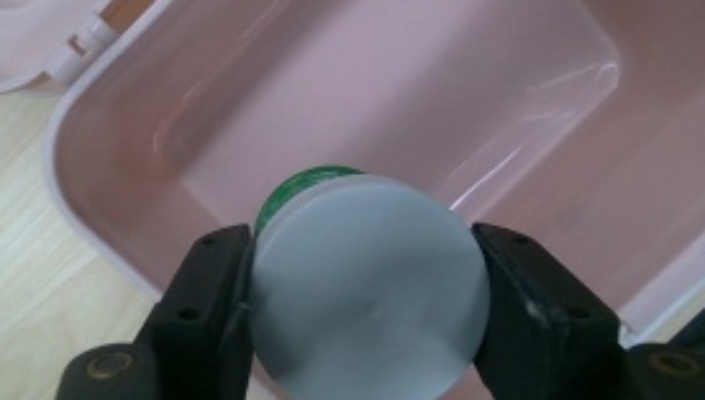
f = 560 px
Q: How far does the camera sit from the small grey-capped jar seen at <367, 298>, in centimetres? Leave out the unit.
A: 9.1
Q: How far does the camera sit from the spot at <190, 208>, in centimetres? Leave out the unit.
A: 26.6
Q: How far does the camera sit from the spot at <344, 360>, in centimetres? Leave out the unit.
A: 9.2
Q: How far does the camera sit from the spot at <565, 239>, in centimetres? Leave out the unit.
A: 22.8
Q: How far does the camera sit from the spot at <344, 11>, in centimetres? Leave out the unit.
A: 27.1
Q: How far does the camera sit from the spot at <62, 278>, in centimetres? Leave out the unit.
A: 26.6
